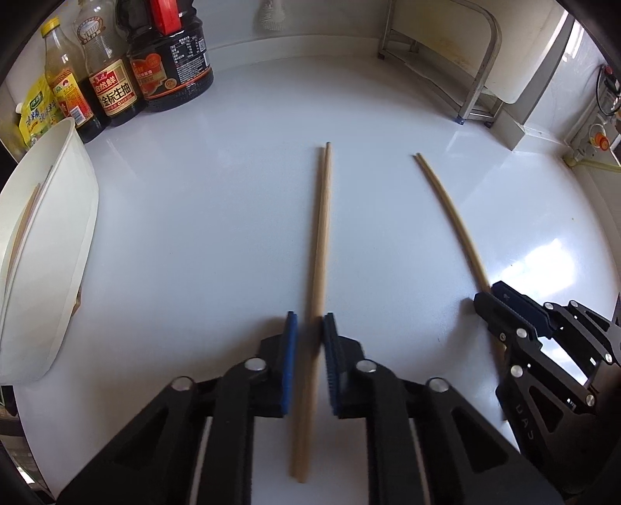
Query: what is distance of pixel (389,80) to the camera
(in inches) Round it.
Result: It's roughly 10 in from the lens.
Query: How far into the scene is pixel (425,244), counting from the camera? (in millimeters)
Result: That's 150 mm.
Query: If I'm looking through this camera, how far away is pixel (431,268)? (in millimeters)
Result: Looks like 144 mm.
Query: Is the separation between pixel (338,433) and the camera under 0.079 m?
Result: nope
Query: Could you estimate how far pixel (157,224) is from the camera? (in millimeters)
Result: I'd estimate 151 mm.
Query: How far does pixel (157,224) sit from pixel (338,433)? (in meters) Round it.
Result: I'd say 0.18 m.
